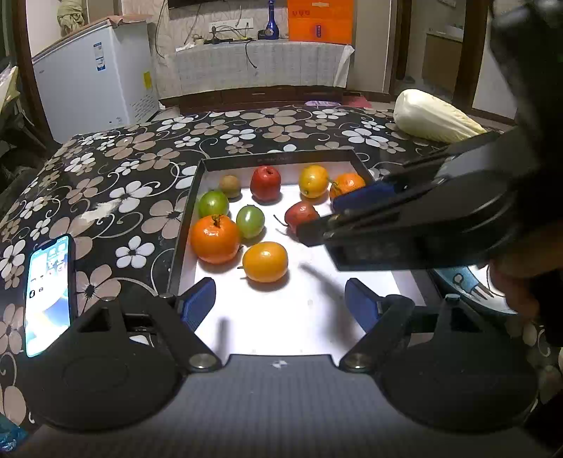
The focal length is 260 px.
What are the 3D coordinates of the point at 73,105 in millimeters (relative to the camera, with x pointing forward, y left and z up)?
(1292, 1474, 823)

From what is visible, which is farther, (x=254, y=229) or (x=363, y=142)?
(x=363, y=142)

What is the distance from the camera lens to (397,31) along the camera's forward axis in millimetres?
1578

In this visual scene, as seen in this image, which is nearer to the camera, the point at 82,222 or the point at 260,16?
the point at 82,222

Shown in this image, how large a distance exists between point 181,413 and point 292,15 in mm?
1808

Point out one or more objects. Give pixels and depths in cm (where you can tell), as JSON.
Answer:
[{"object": "black-rimmed white tray", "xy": [270, 158], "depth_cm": 28.3}, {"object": "blue cartoon plate", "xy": [471, 285], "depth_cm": 18.7}, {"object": "napa cabbage", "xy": [432, 116], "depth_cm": 36.8}, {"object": "lit phone", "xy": [50, 288]}]

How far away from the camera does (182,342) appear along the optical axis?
0.07 metres

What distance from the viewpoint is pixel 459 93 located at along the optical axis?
2095mm

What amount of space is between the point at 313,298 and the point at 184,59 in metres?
1.78

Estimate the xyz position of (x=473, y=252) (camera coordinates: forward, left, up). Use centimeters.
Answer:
(6.8, -6.2, -1.0)

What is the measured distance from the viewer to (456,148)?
0.14 m

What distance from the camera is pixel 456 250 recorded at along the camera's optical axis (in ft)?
0.23

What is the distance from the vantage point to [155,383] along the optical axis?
0.156ft

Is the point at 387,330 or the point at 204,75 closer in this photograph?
the point at 387,330

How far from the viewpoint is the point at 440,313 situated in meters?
0.08

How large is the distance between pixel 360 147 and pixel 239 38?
1888 mm

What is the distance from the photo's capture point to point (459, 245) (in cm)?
7.0

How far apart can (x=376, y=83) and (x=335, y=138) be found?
1.98 m
